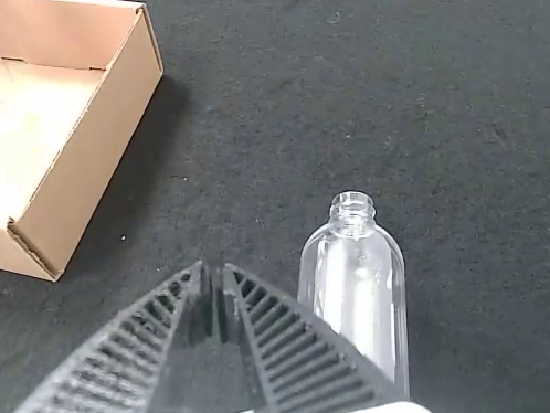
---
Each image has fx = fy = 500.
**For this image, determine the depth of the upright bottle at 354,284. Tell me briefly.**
I'd say 190 millimeters.

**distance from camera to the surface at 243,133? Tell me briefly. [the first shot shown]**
The camera is 285 millimeters from the surface at 243,133.

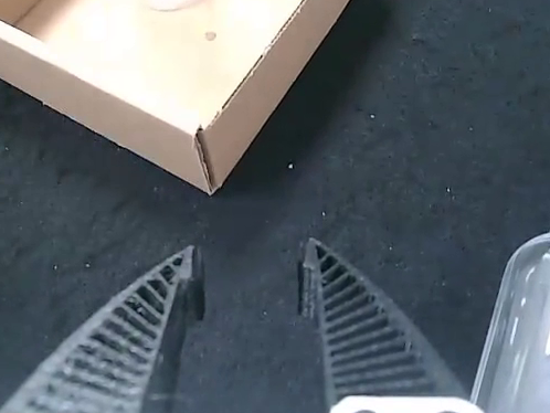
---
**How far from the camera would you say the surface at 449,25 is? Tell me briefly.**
Maybe 262 millimeters.

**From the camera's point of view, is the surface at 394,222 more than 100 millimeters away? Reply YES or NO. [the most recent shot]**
YES

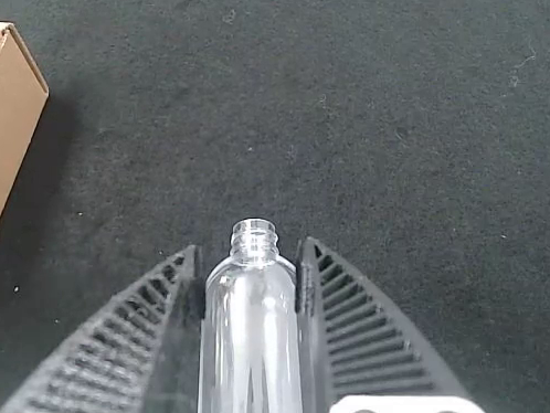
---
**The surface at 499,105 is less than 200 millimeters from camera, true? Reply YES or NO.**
NO

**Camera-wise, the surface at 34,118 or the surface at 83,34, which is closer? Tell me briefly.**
I'd say the surface at 34,118.

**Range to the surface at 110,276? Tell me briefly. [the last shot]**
It's 234 millimeters away.

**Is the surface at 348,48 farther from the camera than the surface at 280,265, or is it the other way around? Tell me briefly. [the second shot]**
The surface at 348,48 is the more distant one.

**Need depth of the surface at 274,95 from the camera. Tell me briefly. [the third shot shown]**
I'd estimate 285 millimeters.

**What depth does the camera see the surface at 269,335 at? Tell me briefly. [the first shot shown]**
104 millimeters or so.

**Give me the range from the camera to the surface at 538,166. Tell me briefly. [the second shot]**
Roughly 226 millimeters.

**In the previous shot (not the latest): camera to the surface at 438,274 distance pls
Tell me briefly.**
209 millimeters from the camera.

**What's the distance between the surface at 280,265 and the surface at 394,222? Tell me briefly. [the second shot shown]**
They're about 53 millimeters apart.

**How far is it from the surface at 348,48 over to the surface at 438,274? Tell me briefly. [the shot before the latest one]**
Approximately 124 millimeters.

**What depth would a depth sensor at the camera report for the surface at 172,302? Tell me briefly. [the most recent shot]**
114 millimeters.

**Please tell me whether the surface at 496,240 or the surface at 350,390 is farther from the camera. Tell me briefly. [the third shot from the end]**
Farther: the surface at 496,240

